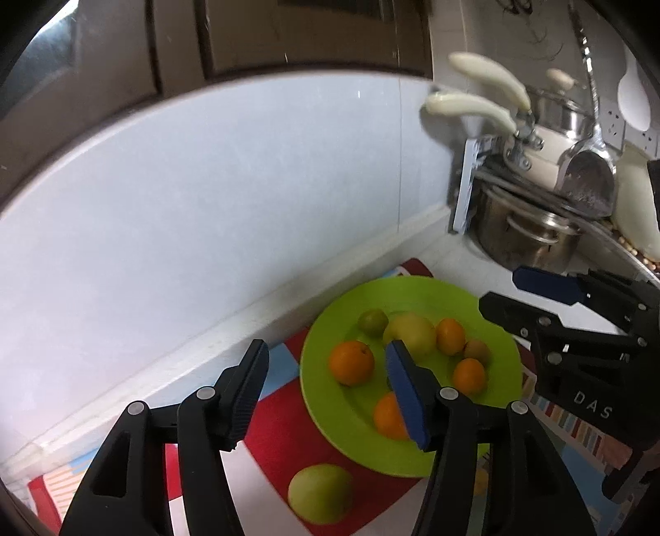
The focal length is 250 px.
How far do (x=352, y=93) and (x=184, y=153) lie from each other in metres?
0.15

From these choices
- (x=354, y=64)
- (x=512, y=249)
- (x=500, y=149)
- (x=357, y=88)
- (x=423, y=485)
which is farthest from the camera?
(x=500, y=149)

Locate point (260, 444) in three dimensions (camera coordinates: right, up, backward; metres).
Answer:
(-0.059, -0.146, -0.185)

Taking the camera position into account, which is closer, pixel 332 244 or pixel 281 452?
pixel 281 452

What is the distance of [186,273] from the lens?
17.4 centimetres

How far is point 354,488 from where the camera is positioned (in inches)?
5.93

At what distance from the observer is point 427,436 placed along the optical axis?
6.2 cm

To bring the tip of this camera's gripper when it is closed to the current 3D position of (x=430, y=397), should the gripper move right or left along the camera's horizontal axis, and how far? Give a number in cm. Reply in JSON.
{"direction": "right", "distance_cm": 3.5}

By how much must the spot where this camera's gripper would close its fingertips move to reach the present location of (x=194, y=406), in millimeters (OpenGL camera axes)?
(-42, -6, 64)

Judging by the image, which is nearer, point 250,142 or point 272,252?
point 250,142

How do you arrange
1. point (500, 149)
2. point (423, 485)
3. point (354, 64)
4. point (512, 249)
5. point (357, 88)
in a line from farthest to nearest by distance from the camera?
1. point (500, 149)
2. point (512, 249)
3. point (354, 64)
4. point (357, 88)
5. point (423, 485)

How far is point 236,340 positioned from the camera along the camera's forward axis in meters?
0.22

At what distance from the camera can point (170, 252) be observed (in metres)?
0.16

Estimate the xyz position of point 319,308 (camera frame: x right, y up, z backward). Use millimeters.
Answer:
(-8, -31, -272)

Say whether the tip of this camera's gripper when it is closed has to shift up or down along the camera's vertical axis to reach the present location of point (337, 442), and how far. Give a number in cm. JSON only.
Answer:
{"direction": "down", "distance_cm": 9.2}

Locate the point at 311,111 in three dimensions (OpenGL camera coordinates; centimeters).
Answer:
(-1.3, 13.3, -16.8)

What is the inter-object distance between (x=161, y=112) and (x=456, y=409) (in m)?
0.21

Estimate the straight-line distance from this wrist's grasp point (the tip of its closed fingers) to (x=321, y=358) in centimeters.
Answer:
10.8

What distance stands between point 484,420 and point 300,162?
0.20 metres

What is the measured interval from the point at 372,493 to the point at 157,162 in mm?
284

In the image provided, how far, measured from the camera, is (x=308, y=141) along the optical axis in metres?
0.18

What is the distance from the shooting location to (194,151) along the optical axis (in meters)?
0.13

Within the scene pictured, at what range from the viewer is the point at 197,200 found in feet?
0.50

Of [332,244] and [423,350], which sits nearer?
[423,350]

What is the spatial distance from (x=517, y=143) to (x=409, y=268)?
0.25 meters

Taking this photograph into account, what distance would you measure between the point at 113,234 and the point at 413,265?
315 millimetres

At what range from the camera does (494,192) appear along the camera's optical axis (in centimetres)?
27.8
